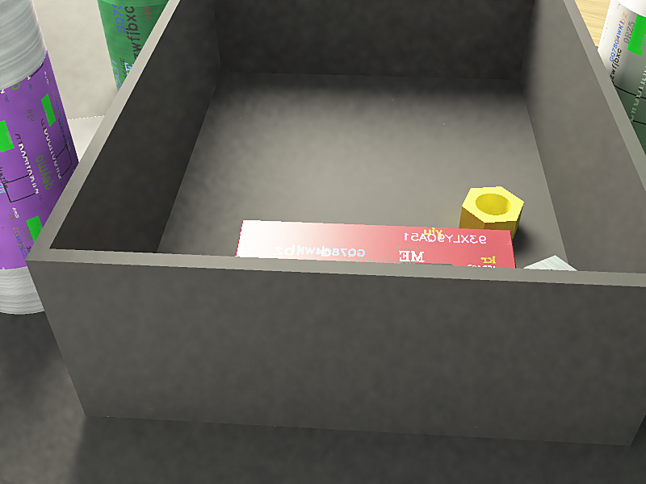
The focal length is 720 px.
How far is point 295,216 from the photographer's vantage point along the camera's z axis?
0.530 metres

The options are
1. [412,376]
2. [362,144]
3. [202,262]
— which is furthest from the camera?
[362,144]

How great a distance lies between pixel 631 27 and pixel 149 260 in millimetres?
321

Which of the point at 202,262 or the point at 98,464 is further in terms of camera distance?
the point at 98,464

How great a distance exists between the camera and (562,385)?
358mm

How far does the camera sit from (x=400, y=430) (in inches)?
15.50

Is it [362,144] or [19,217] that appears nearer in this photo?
[19,217]

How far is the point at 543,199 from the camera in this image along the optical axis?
543 mm

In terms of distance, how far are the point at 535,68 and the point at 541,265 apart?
27.5 cm

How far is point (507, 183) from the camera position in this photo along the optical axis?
0.558 metres

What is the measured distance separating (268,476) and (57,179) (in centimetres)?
21.0

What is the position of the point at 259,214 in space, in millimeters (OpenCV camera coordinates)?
(-47, -20, 532)

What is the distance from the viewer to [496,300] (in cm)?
32.2

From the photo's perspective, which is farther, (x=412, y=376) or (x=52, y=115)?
(x=52, y=115)

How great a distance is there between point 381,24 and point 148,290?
0.409m

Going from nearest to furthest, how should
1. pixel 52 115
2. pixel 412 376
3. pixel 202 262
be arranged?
pixel 202 262 → pixel 412 376 → pixel 52 115

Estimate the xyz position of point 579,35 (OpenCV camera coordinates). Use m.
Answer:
(0.174, -0.140, 0.488)

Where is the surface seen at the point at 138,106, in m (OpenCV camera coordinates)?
(-0.115, -0.085, 0.451)

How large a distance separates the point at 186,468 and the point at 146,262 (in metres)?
0.124

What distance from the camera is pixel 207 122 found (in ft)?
2.059

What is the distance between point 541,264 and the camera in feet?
1.300

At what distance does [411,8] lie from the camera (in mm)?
639

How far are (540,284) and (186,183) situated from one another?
32.6 cm
